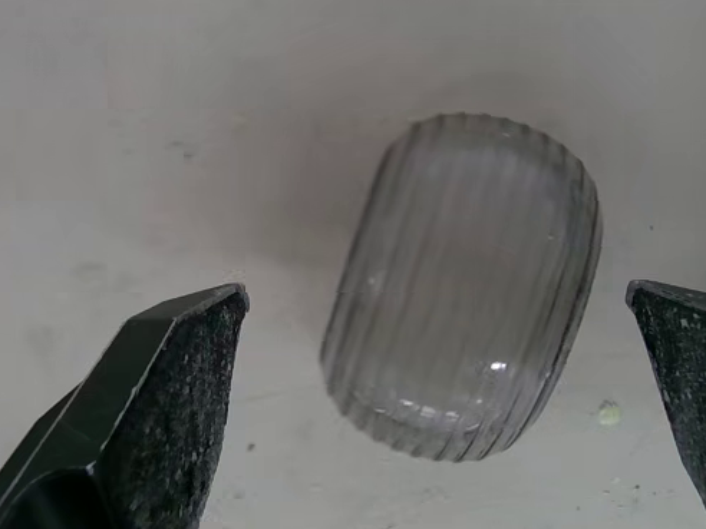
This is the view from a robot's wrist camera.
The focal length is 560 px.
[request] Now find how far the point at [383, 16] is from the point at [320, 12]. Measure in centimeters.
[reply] 1.4 cm
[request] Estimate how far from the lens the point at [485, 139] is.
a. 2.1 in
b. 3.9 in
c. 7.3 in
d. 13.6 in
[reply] b.
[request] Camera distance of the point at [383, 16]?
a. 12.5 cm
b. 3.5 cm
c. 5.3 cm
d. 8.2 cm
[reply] a.
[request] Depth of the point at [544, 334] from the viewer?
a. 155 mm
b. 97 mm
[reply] b.
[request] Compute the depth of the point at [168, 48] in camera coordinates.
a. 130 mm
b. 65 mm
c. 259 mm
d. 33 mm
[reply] a.
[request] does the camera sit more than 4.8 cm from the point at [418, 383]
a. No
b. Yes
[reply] b.
